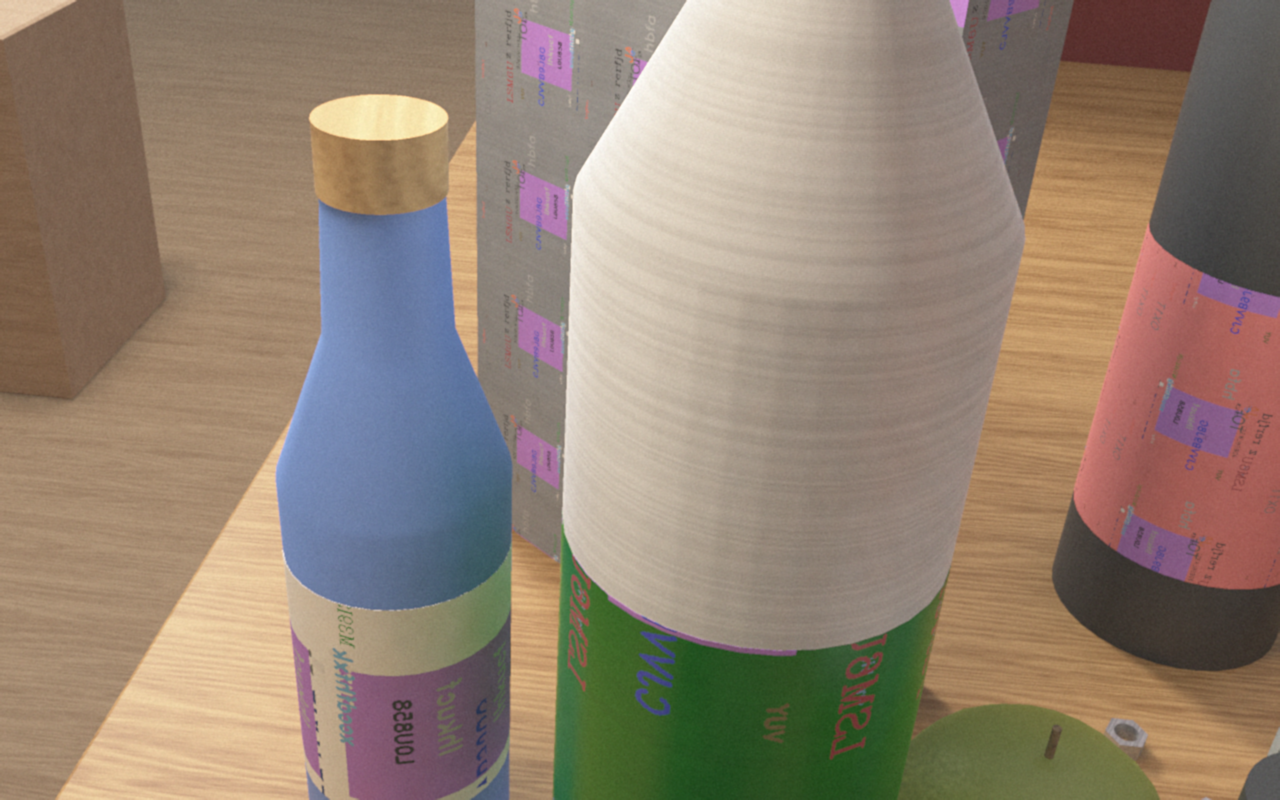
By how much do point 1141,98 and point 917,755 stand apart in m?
0.91

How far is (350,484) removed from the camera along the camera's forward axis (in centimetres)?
30.7

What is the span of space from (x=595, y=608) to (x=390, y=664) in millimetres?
80

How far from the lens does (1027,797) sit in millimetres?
334

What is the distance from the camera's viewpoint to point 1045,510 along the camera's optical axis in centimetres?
57.7

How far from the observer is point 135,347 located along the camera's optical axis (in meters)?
2.16

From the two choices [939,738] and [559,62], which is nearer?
[939,738]

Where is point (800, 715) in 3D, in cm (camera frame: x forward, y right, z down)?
(26.7, 3.3, 6.5)

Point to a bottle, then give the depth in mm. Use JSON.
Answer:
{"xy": [395, 486], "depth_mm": 307}

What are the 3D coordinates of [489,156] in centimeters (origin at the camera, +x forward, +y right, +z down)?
(46.7, -5.4, -8.8)

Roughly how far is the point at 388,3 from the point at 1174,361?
3979mm

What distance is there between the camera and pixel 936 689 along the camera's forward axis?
0.47 metres

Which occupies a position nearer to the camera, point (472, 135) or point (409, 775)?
point (409, 775)

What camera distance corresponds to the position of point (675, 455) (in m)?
0.24

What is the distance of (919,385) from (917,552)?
0.137ft

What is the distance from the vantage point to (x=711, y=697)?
266 mm

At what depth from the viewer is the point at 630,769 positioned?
28.7cm

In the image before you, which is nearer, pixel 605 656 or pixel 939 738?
pixel 605 656
